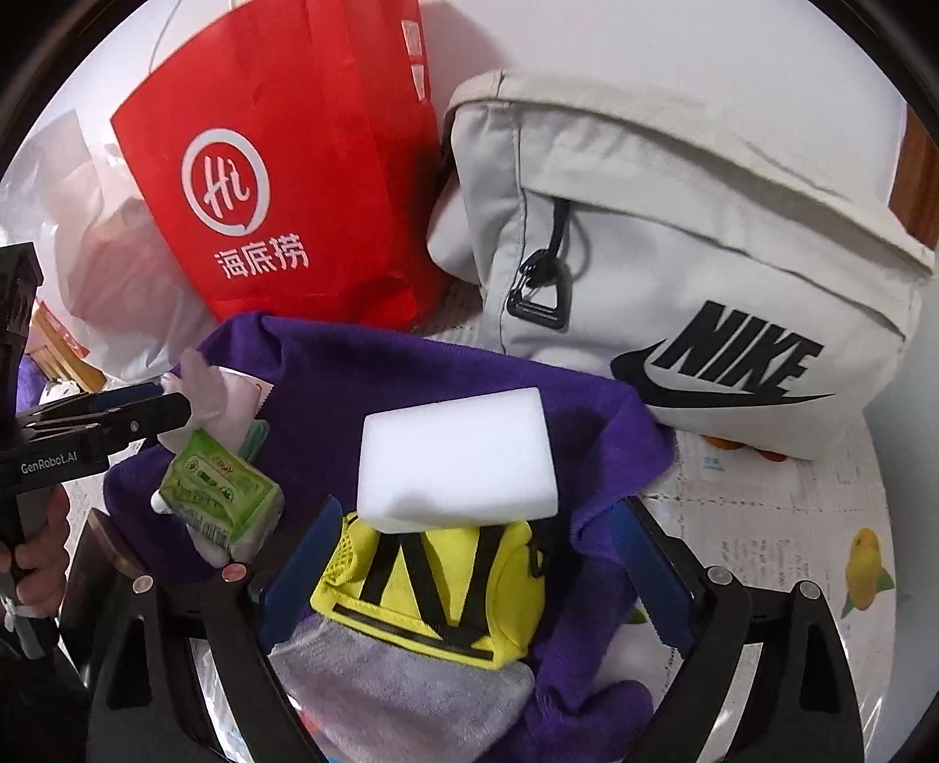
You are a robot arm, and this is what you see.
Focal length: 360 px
Operator: In this photo, which way must the grey Nike backpack near (x=705, y=264) travel vertically to reach the green tissue pack near (x=218, y=488): up or down?
Robot: down
Operator: To place the red paper bag near (x=294, y=176) at the grey Nike backpack near (x=705, y=264), which direction across the image would it travel, left or right?
Robot: right
Operator: the spot where the green tissue pack near (x=218, y=488) is: what camera-relative move (left/right, up/down, forward/back) gets the white sponge block near (x=458, y=458) there?
Robot: left: 0.136 m, down: 0.026 m, forward: 0.018 m
Operator: To get to the purple towel near (x=411, y=364), which way along the depth axis does the grey cloth near (x=399, y=693) move, closer to the camera or farther from it?
Robot: farther
Operator: Which is it in the photo: is the green tissue pack near (x=218, y=488) to the left or to the right of the purple towel near (x=411, y=364)?
Robot: left
